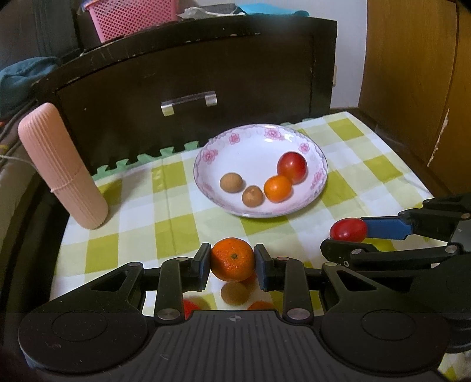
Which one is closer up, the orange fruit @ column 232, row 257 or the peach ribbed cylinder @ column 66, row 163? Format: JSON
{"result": "orange fruit"}
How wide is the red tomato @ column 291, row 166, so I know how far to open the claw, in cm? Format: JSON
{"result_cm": 4.1}
